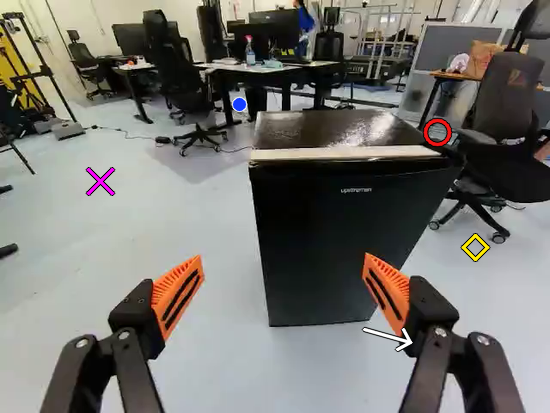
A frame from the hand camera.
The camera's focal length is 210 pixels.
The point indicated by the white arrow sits 0.11 m from the camera.
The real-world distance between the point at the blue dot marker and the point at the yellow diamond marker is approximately 4.07 m.
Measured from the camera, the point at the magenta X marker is 1.82 m away.
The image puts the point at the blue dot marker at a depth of 3.90 m.
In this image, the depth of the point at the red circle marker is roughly 2.76 m.
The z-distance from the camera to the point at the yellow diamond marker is 1.25 m.
